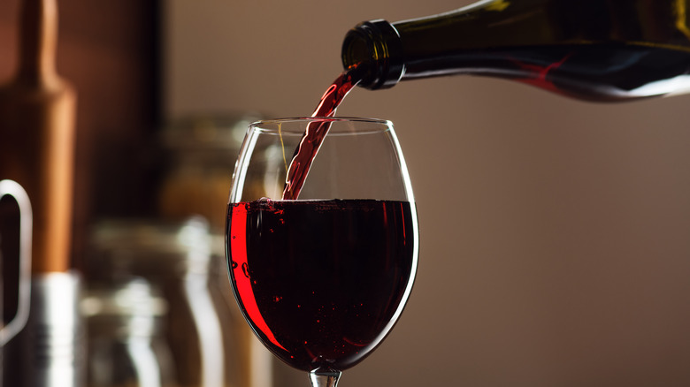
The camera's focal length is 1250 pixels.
The length of the jar lid at (151, 246) is about 10.0 centimeters.
Of the jar lid at (151, 246) and the glass rim at (300, 131), the one in front from the camera's view is the glass rim.
Measured across, the red wine at (321, 274) comes to 7.6 centimeters.
The overall length of the wine splash at (318, 131) works out to 6.4 centimeters.
The width of the wine splash at (318, 131) is 0.8 centimeters.
The estimated width of the bottle mouth at (374, 53) is 3.0 centimeters.
The true length of the glass rim at (300, 131), not its pixel size, is 6.1 centimeters.
